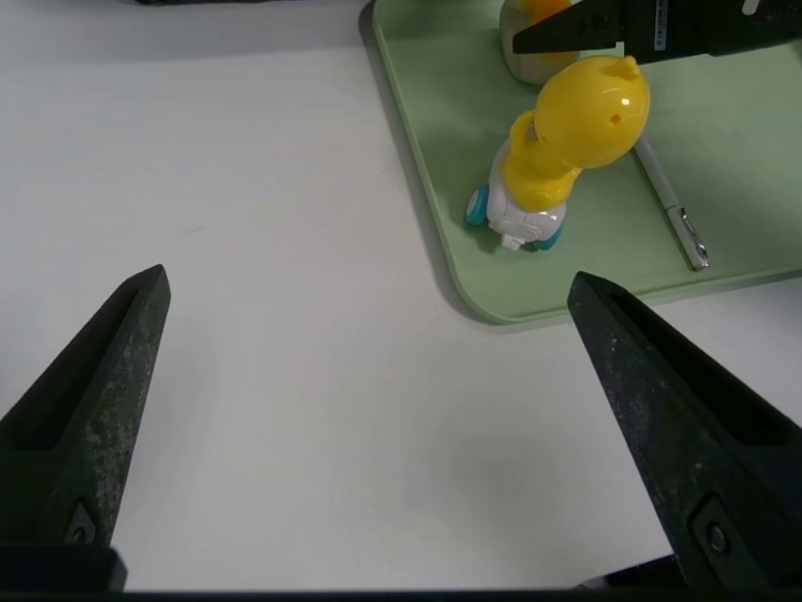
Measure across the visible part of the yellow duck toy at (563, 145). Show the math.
True size ≈ 11.0 cm
Endpoints: (496, 230), (633, 59)
Size in pixels = sqrt((633 - 496)^2 + (230 - 59)^2) = 219 px
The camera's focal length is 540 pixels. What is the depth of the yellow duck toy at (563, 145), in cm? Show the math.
Distance = focal length * true size / size in pixels = 540 * 11.0 / 219 = 27.1 cm
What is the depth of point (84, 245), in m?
0.308
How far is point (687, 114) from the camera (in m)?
0.411
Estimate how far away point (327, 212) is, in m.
0.338
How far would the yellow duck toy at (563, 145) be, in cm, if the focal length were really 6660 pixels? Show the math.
Distance = focal length * true size / size in pixels = 6660 * 11.0 / 219 = 334.5 cm
